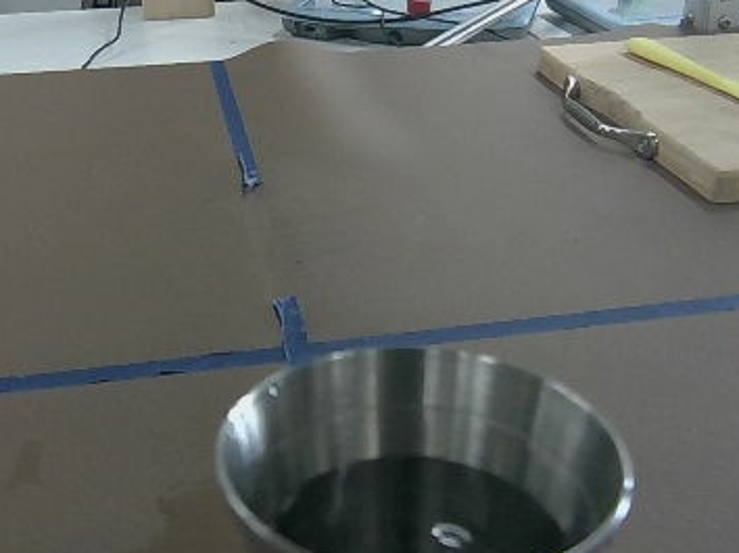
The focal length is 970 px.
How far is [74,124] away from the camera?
0.578 m

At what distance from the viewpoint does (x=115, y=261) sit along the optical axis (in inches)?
16.41

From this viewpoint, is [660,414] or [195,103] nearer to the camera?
[660,414]

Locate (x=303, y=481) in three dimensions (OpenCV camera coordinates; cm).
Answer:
(-1.3, 3.9, 18.7)

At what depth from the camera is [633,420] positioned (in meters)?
0.318

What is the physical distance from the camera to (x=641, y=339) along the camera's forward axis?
0.362 meters

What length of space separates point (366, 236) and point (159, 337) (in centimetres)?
11.6

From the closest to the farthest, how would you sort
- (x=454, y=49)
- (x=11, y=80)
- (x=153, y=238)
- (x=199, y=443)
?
(x=199, y=443) → (x=153, y=238) → (x=11, y=80) → (x=454, y=49)

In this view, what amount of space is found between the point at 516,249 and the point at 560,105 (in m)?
0.206

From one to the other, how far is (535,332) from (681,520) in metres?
0.104

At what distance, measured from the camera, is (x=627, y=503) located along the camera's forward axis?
0.166 meters

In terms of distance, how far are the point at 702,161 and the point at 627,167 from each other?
46 mm

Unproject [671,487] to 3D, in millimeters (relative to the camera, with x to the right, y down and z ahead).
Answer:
(88, 62, 290)

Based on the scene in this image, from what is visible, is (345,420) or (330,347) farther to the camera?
(330,347)

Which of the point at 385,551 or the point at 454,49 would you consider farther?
the point at 454,49

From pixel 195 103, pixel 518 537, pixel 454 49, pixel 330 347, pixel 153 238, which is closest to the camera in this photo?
pixel 518 537

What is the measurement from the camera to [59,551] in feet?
0.868

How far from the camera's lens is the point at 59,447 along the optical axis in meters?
0.305

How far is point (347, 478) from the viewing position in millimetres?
191

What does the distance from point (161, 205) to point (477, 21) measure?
2.164ft

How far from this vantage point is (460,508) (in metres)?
0.191

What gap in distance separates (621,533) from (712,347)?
0.363 ft

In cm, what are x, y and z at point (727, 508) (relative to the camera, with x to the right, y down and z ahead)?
(10.1, 6.6, 28.2)
